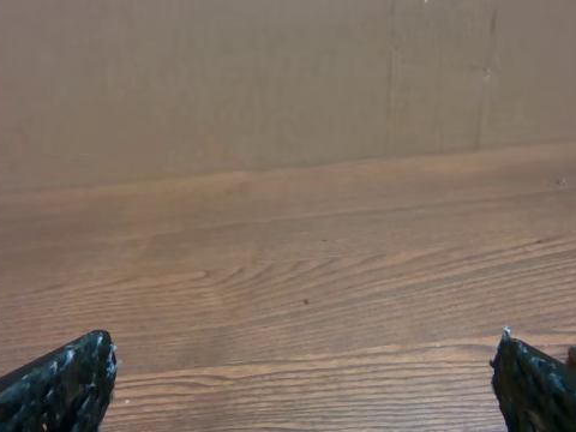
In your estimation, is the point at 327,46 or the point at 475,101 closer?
the point at 327,46

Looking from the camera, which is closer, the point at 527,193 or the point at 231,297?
the point at 231,297

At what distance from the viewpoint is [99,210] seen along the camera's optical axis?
0.556m

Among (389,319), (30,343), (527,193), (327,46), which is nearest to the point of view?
(389,319)

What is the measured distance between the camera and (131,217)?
0.528 m

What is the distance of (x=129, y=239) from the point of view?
1.571ft

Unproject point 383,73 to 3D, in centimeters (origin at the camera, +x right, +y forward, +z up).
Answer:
(13.9, 55.7, 20.6)

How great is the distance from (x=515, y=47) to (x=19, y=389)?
0.662 metres

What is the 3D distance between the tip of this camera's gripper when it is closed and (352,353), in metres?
0.218

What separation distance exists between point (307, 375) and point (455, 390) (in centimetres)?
10.3

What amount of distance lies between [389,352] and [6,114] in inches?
24.31

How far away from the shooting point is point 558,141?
1.984 feet

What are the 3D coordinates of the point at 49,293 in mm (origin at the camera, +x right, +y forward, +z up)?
(-239, 404, -78)

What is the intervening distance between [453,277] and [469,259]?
3.5 cm

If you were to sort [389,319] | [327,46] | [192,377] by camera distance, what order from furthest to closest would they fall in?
[327,46] → [389,319] → [192,377]

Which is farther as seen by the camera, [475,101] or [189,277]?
[475,101]

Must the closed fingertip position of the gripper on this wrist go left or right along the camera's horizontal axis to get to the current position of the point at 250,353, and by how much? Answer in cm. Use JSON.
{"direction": "left", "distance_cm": 3.4}

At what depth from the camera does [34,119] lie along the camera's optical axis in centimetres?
58.7

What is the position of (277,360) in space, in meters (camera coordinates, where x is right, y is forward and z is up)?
(-0.007, 0.299, -0.111)

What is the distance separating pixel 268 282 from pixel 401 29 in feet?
1.302

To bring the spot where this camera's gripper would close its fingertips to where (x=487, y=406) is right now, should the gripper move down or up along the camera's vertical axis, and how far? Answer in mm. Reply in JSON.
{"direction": "down", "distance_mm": 91}

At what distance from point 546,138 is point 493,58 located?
0.169 meters

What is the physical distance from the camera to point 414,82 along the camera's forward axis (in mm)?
563

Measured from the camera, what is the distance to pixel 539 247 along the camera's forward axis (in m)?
0.378

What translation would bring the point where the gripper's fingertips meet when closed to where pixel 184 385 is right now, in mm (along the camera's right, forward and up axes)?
(-80, 194, -90)

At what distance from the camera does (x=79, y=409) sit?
8.5 centimetres

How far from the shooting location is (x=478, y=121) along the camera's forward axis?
1.940ft
